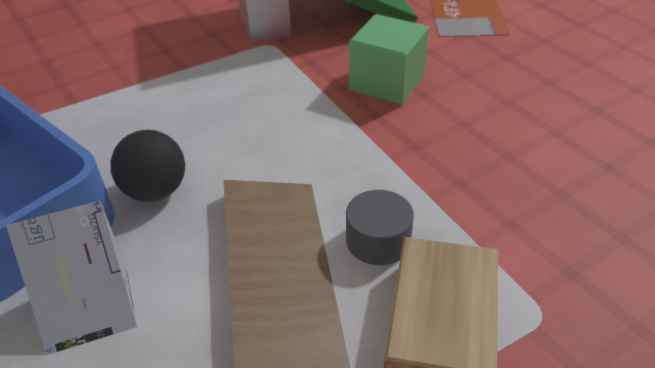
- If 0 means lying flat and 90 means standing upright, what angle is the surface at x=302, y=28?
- 0°.
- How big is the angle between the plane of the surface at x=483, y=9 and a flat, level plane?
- 0°.
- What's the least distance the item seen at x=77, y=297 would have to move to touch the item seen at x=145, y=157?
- 37 millimeters.
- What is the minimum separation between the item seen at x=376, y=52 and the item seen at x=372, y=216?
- 103 millimeters.
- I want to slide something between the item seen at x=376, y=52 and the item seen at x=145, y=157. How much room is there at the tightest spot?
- 128 millimeters.
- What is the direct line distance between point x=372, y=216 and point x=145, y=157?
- 121 millimeters.
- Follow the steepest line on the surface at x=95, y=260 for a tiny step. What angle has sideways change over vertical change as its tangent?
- 37°.
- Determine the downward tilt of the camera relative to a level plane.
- 43°.
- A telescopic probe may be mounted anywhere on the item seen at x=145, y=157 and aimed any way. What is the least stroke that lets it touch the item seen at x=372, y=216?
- 94 millimeters.
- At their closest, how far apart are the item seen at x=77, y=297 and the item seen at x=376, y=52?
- 192 millimeters.
